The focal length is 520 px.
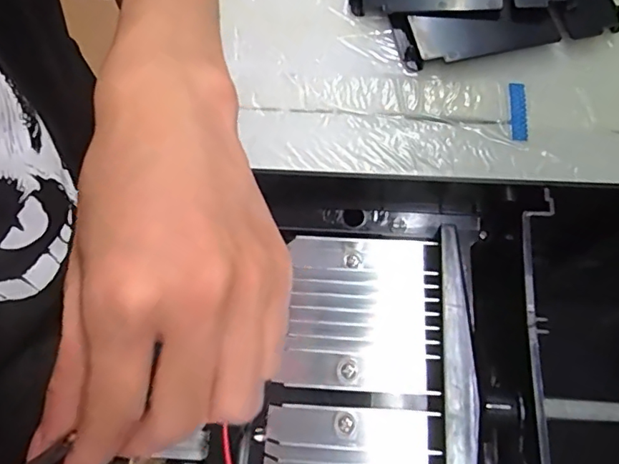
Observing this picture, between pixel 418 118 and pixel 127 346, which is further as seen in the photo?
pixel 418 118

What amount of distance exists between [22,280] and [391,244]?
0.768 feet

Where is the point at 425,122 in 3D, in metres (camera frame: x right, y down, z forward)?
(0.089, -0.084, 0.385)

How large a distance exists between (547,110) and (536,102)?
0.41 inches

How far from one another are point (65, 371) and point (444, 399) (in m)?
0.144

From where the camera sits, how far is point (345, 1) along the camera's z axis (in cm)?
42.0

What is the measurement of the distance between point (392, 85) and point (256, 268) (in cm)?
27.0

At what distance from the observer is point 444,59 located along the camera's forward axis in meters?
0.393

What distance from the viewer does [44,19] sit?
275 millimetres

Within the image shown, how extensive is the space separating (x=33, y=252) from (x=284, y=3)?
0.938ft

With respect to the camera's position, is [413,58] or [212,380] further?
[413,58]

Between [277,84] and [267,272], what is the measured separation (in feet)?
0.874

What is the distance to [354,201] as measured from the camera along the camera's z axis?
26.3cm

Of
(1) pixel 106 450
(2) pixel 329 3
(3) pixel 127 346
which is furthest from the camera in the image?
(2) pixel 329 3

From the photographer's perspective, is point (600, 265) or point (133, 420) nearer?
point (133, 420)

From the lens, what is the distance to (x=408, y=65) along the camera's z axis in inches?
15.72

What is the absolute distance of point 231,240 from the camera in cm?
17.2

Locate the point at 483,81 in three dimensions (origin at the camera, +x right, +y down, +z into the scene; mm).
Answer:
(138, -119, 391)

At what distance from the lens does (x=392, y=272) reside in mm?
398

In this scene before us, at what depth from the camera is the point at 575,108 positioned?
0.376m

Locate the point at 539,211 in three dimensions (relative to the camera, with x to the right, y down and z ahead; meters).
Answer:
(0.104, -0.009, 0.229)

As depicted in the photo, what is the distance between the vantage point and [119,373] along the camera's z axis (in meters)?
0.161

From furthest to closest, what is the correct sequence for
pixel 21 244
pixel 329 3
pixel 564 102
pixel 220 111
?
pixel 329 3 → pixel 564 102 → pixel 21 244 → pixel 220 111
